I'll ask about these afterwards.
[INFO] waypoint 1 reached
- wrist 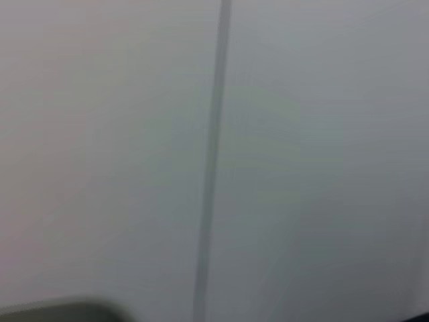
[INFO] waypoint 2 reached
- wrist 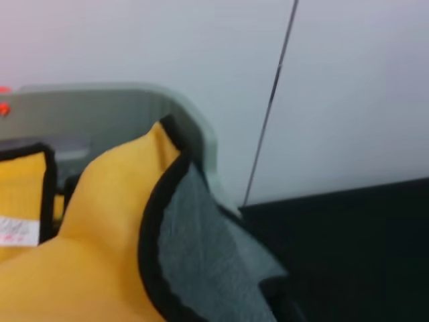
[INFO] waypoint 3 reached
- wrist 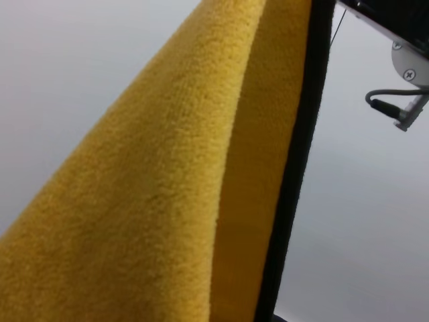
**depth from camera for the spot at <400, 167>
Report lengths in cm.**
The camera sees the spot at <400, 167> at a depth of 76.1 cm.

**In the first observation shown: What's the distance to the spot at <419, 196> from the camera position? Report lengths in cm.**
Along the camera's viewing axis, the spot at <419, 196> is 65.4 cm out.

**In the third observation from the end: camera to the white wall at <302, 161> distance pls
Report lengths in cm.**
In camera coordinates, the white wall at <302, 161> has a depth of 52.3 cm.

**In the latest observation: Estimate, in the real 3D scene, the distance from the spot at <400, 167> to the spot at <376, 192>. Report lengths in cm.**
The spot at <400, 167> and the spot at <376, 192> are 6.3 cm apart.

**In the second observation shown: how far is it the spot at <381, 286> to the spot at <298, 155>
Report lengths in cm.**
In the real scene, the spot at <381, 286> and the spot at <298, 155> are separated by 17.4 cm, point to point.

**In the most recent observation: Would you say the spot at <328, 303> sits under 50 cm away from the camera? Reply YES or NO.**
NO

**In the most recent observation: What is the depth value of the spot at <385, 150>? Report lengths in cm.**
The scene depth at the spot at <385, 150> is 77.5 cm.

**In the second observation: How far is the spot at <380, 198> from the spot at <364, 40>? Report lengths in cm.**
The spot at <364, 40> lies at a distance from the spot at <380, 198> of about 23.8 cm.

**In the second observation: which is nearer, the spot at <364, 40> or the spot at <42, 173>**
Depth-wise, of the spot at <364, 40> and the spot at <42, 173>, the nearer is the spot at <42, 173>.

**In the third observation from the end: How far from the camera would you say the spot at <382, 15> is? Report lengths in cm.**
The distance between the lens and the spot at <382, 15> is 51.8 cm.

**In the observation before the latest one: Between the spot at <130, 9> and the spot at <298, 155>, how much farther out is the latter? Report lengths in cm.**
The camera's distance to the spot at <298, 155> is greater than its distance to the spot at <130, 9> by 18.7 cm.

